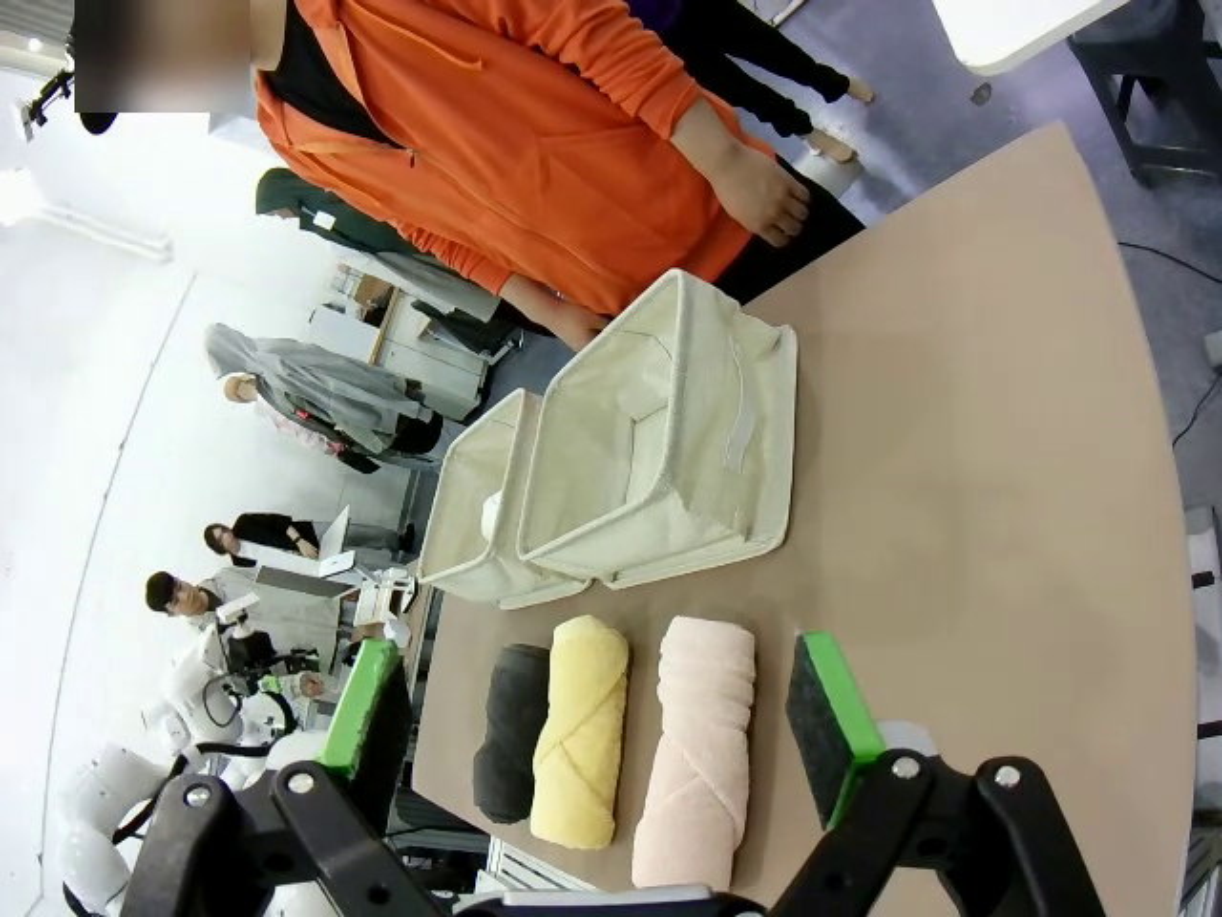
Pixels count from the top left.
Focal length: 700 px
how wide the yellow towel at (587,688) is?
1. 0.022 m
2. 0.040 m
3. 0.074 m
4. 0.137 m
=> 3. 0.074 m
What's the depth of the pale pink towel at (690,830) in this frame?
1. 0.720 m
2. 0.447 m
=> 2. 0.447 m
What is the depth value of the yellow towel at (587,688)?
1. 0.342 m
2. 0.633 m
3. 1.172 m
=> 2. 0.633 m
